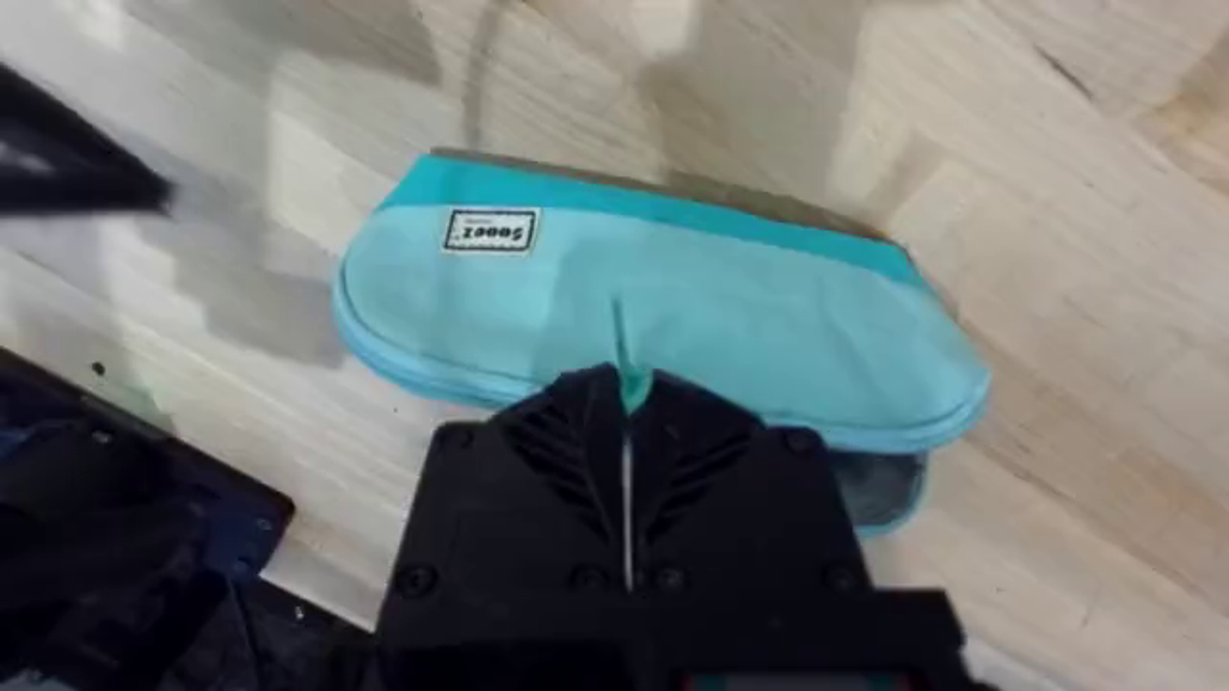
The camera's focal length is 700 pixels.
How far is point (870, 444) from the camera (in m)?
0.22
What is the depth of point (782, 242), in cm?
26.2
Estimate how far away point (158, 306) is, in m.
0.34
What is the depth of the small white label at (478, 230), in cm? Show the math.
True size: about 3.2 cm
Edges: (446, 230), (532, 230)
Size in the image = 532 - 446 = 86 px
Depth = focal length * true size / size in the image = 700 * 3.2 / 86 = 26.0 cm
